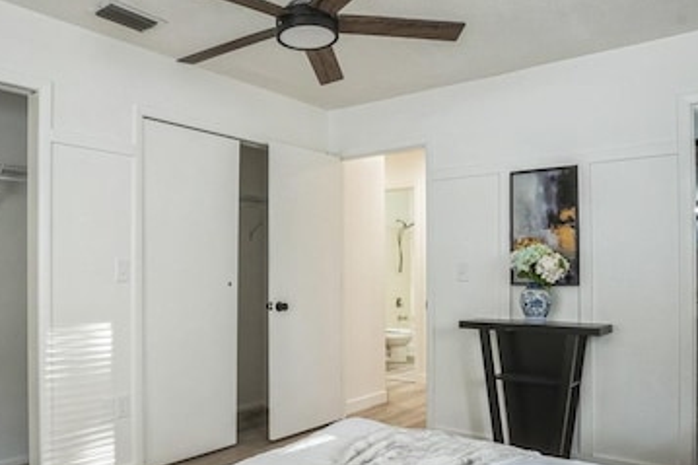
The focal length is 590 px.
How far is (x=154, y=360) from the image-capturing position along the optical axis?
11.7 feet

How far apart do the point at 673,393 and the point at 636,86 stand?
6.01 feet

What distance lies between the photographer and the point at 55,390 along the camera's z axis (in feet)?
9.82

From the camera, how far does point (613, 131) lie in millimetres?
3857

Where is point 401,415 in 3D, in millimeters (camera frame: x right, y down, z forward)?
(434, 1562, 4955)

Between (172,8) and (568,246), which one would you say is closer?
(172,8)

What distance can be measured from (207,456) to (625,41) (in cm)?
368

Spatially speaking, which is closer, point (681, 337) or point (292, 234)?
point (681, 337)

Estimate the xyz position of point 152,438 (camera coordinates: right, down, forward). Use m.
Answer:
(-1.23, 1.29, 3.49)

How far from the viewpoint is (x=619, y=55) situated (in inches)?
152

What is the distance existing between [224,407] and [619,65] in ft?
11.0

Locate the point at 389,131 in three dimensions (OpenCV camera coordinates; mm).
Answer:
(302, -777, 4768)

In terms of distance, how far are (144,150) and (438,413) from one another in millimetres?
2735

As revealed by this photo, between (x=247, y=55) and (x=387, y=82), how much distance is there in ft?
3.60

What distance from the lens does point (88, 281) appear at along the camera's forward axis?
10.5 ft

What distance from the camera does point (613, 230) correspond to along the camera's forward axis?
381 centimetres

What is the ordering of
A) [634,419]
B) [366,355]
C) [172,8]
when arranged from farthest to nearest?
[366,355], [634,419], [172,8]

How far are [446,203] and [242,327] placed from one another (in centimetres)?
216

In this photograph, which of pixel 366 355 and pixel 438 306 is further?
pixel 366 355

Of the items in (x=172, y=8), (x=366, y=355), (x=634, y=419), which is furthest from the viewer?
(x=366, y=355)

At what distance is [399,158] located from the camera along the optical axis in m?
7.05

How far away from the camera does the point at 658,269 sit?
3646 mm

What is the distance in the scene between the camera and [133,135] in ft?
11.5
